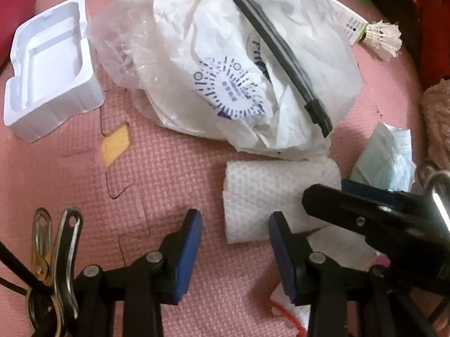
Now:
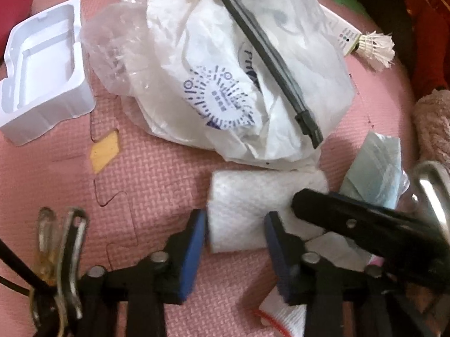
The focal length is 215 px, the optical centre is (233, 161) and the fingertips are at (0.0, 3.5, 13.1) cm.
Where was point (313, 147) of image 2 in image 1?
[323, 136]
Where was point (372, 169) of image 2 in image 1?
[381, 159]
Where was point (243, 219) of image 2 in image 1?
[257, 210]
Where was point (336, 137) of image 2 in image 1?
[345, 127]
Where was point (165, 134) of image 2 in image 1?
[176, 126]
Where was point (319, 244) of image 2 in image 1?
[326, 235]
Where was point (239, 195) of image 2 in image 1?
[253, 186]
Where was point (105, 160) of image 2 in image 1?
[116, 153]
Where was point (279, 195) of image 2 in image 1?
[291, 185]
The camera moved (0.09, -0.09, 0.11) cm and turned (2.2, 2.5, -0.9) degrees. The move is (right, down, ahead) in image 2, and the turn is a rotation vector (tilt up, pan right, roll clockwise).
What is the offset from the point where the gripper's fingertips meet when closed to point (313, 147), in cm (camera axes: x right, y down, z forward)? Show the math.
Same point in image 1: (323, 136)
Lens distortion: small
Without the rotation = (323, 136) rotated by (-2.2, -2.5, 0.9) degrees = (312, 146)
Disparity in x = 312 - 313 = -1 px, too small to triangulate
Depth by eye ≈ 11.2 cm
Right of the camera ≈ 4.4 cm
Down from the camera ≈ -0.7 cm
Offset = (right, down, depth) - fingertips = (4.4, -0.7, 11.2) - (0.0, 3.5, 13.1) = (4.4, -4.2, -1.9) cm
Is that point where the fingertips would close? no
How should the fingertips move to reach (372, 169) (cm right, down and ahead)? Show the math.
Same point in image 1: (381, 159)
Lens distortion: too large to triangulate
Depth by eye ≈ 14.1 cm
Right of the camera ≈ 10.7 cm
Down from the camera ≈ 0.6 cm
Offset = (right, down, depth) - fingertips = (10.7, 0.6, 14.1) - (0.0, 3.5, 13.1) = (10.7, -2.9, 1.0) cm
Is that point where the fingertips would close? no
